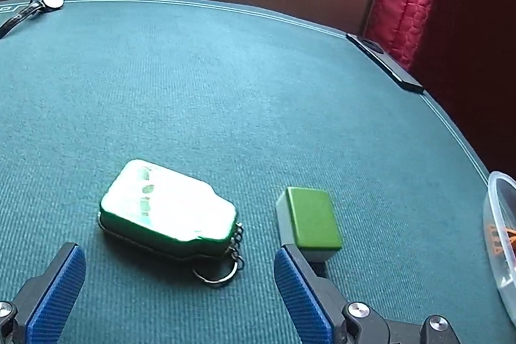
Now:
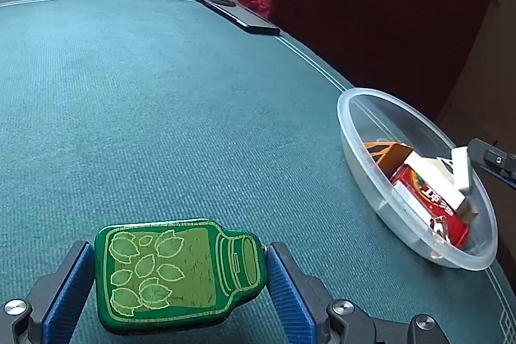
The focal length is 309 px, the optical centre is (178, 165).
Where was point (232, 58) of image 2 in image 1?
[401, 119]
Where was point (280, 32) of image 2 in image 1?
[424, 91]
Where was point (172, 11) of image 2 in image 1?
[337, 50]
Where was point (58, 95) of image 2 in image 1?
[280, 136]
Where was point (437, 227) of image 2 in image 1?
out of view
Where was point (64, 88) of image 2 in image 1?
[283, 129]
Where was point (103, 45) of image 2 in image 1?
[298, 81]
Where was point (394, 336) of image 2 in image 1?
on the gripper
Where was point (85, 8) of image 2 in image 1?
[258, 29]
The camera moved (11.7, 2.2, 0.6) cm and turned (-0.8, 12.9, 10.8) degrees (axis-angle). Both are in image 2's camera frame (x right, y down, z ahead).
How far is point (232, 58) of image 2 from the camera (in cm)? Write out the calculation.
Match in image 1: (401, 119)
Lens distortion: too large to triangulate
Estimated depth ≈ 33.8 cm
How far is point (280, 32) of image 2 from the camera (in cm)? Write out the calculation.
Match in image 1: (424, 91)
Lens distortion: too large to triangulate
Estimated depth ≈ 46.7 cm
